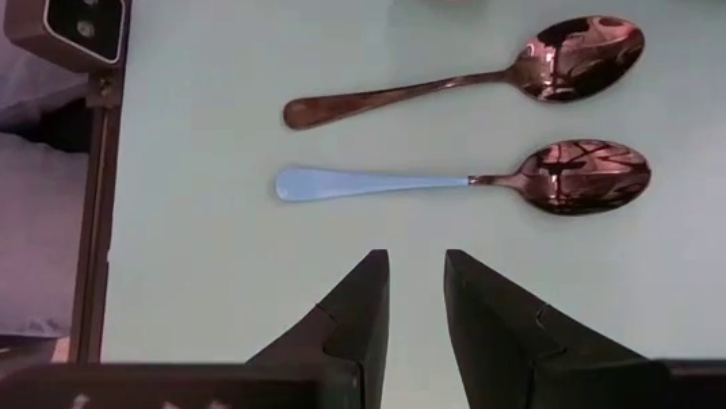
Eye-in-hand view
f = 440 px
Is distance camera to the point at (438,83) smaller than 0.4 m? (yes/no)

Yes.

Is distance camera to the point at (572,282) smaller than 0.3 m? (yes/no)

Yes.

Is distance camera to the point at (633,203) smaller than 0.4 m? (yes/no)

Yes.

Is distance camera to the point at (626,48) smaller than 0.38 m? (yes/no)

Yes.

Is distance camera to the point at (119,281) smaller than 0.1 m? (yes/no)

No.

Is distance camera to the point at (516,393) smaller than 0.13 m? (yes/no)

Yes.

